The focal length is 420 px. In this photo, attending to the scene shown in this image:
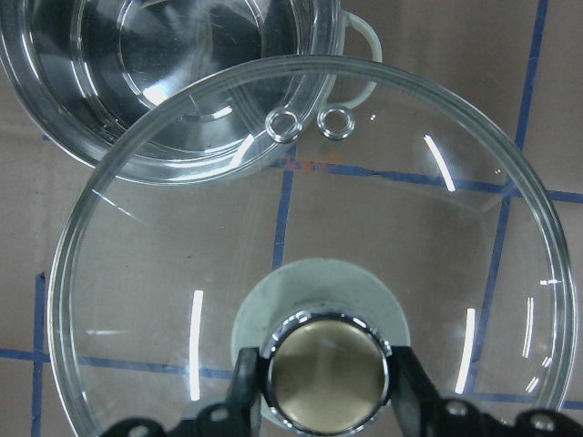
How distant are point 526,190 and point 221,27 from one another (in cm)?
29.9

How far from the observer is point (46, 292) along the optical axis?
1.488 feet

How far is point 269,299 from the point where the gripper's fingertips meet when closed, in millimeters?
35

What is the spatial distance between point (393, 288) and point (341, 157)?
0.150 meters

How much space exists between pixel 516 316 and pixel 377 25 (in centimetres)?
34.3

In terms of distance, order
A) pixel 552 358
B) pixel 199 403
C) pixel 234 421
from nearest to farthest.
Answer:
pixel 234 421 → pixel 552 358 → pixel 199 403

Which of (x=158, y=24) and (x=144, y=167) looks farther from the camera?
(x=158, y=24)

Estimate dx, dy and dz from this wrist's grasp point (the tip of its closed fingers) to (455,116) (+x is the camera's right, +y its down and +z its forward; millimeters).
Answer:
(63, -106, 36)

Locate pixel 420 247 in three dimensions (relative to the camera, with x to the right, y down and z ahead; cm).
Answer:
(13.2, 3.4, 45.0)

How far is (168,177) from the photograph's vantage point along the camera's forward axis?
1.029 feet

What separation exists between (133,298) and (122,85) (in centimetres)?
20.3

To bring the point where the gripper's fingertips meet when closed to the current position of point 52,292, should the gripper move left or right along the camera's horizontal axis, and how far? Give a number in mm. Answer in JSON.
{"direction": "left", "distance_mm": 119}

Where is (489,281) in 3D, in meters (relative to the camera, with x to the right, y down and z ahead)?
(0.210, 0.072, 0.458)

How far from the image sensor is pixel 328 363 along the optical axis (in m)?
0.139

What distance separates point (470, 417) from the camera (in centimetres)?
10.6

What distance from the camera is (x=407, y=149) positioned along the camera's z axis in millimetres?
436

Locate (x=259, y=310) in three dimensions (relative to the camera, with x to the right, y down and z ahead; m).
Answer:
(-0.015, 0.037, 0.164)

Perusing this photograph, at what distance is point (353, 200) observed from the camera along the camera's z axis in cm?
44.1

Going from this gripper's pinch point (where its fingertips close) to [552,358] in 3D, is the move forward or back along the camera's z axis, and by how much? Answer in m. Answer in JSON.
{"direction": "forward", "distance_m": 0.040}

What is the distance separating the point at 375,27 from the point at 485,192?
0.669 feet

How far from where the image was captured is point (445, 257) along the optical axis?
452 mm

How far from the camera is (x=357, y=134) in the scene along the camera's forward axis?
42.9cm

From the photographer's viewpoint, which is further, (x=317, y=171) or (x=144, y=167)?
(x=317, y=171)

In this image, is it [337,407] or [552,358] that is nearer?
[337,407]

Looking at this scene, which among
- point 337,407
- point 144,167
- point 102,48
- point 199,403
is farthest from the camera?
point 199,403

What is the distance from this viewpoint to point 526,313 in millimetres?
461
